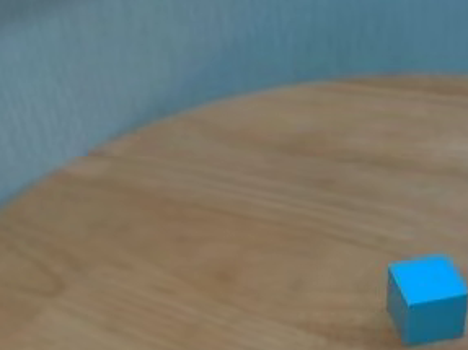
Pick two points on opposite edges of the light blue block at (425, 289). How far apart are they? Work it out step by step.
Real size ≈ 4.2 cm
Edges: (420, 257), (435, 340)
Size in the image = sqrt((435 - 420)^2 + (340 - 257)^2) = 84 px
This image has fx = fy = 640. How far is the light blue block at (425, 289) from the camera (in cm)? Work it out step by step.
Distance = focal length * real size / size in the image = 640 * 4.2 / 84 = 32.0 cm
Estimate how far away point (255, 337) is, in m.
0.345
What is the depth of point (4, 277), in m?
0.423
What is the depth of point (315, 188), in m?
0.439
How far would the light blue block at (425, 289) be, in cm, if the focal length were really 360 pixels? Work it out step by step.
Distance = focal length * real size / size in the image = 360 * 4.2 / 84 = 18.0 cm
